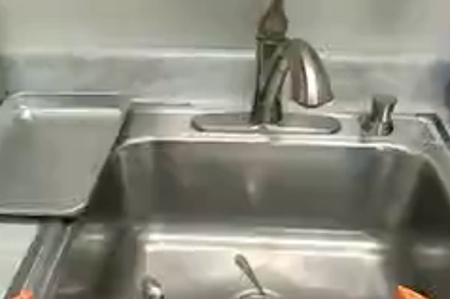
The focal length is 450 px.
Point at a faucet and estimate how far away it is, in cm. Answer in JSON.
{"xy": [297, 65], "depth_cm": 54.5}
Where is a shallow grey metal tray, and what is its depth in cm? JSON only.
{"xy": [33, 161], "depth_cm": 72.8}
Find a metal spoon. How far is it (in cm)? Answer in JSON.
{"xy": [150, 288], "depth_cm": 79.1}
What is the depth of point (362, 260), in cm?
83.5
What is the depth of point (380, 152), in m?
0.758
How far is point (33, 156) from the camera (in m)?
0.740
